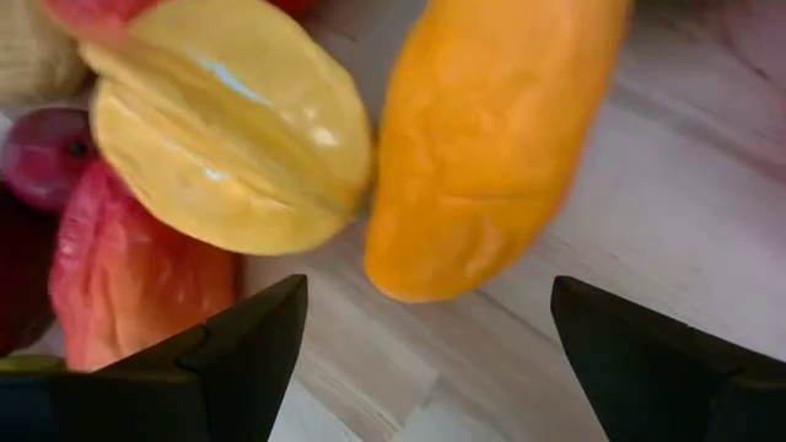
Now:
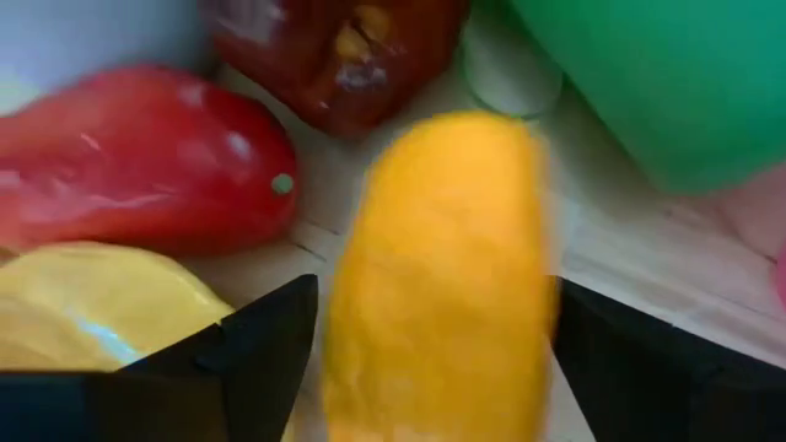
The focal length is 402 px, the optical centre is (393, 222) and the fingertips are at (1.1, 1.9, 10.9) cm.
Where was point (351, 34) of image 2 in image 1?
out of view
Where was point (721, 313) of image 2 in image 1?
[697, 122]
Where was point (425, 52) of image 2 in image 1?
out of view
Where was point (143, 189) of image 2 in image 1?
out of view
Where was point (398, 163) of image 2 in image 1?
out of view
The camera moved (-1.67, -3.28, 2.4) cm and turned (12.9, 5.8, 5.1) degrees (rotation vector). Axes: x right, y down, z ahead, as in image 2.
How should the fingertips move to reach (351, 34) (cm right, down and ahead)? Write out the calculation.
In image 1: out of view, so can't triangulate
Depth by eye ≈ 10.1 cm
Right of the camera = (x - centre x) * depth / focal length = (351 - 393) * 10.1 / 402 = -1.1 cm
Down from the camera = (y - centre y) * depth / focal length = (34 - 222) * 10.1 / 402 = -4.7 cm
From the fingertips = (right, down, depth) - fingertips = (-1.1, -4.7, 10.1) - (1.1, 1.9, 10.9) = (-2.2, -6.6, -0.8) cm
Is that point where the fingertips would close? no
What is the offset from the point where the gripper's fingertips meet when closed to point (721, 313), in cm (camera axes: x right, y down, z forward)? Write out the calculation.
In image 1: (697, 122)
Lens distortion: small
Corrected for the turn = (697, 122) rotated by (-12.9, -5.8, -5.1) degrees = (623, 196)
Parallax in y = 196 - 313 = -117 px
Pixels from centre = 196 - 222 = -26 px
Depth = (focal length * move down - pixels from centre * move ahead) / parallax = (402 * (-3.28) - (-26) * 2.4) / (-117) = (-1318.56 - (-62.4)) / (-117) = -1256.16 / (-117) = 10.7 cm
Right of the camera = (x - centre x) * depth / focal length = (721 - 393) * 10.7 / 402 = 8.7 cm
Down from the camera = (y - centre y) * depth / focal length = (313 - 222) * 10.7 / 402 = 2.4 cm
From the fingertips = (right, down, depth) - fingertips = (8.7, 2.4, 10.7) - (1.1, 1.9, 10.9) = (7.6, 0.5, -0.2) cm
Is that point where the fingertips would close? no
